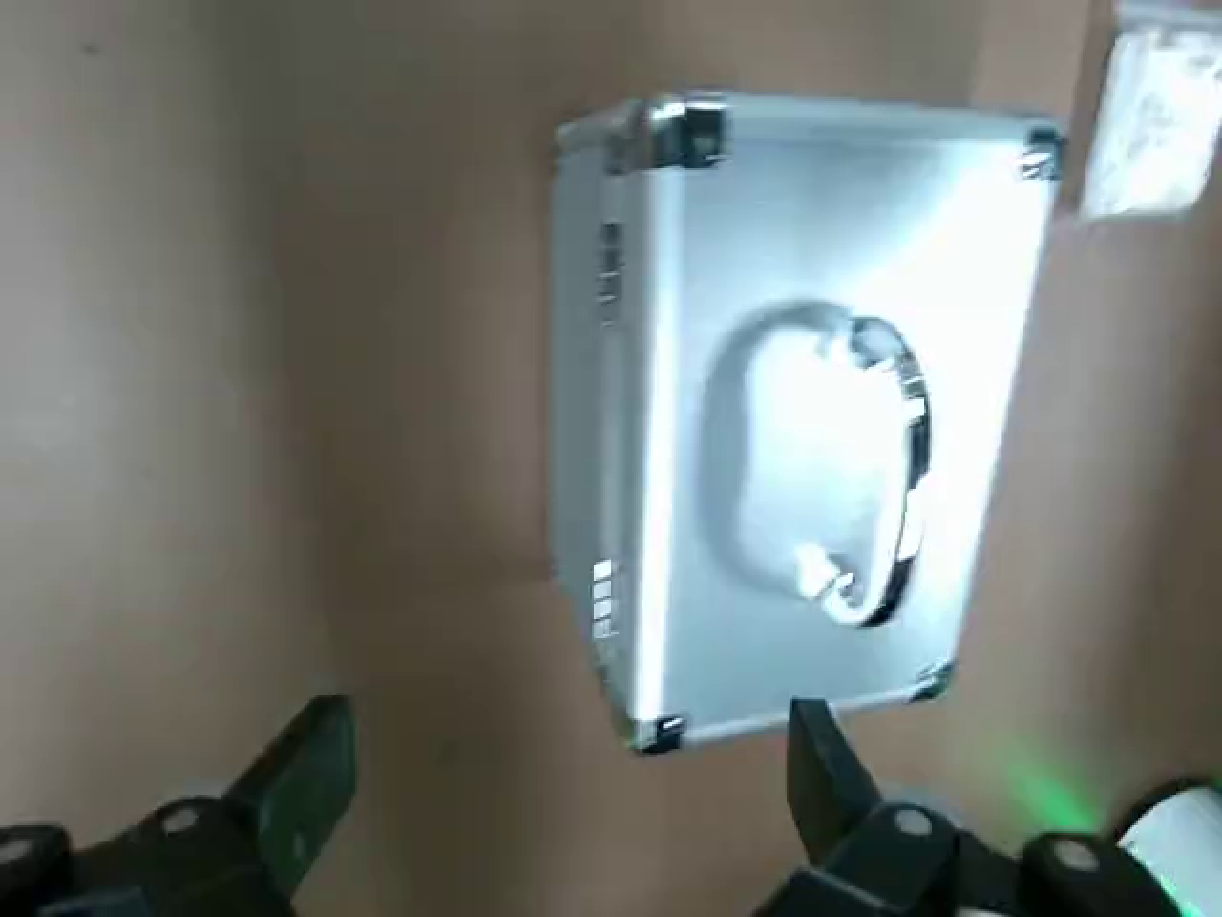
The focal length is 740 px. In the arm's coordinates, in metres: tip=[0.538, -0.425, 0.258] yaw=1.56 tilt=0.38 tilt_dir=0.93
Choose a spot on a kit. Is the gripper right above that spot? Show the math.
Kit: at (802, 402)
Where the gripper would land: (455, 407)
Error right in the picture ≈ 0.110 m
Error up in the picture ≈ 0.033 m
Picture right, in the arm's axes = (cos(yaw), sin(yaw)) = (cos(1.56), sin(1.56)) = (0.011, 1.000)
Picture up, in the arm's axes = (-sin(yaw), cos(yaw)) = (-1.000, 0.011)
Move = error right * picture right + error up * picture up = 0.110 * (0.011, 1.000) + 0.033 * (-1.000, 0.011) = (-0.032, 0.110) m
Goal = tip + move = (0.538, -0.425) + (-0.032, 0.110) = (0.506, -0.315) m
Distance to move = sqrt((-0.032)^2 + 0.110^2) = 0.115 m
Lined up (within 0.02 m)? 0.115 >= 0.02, so no
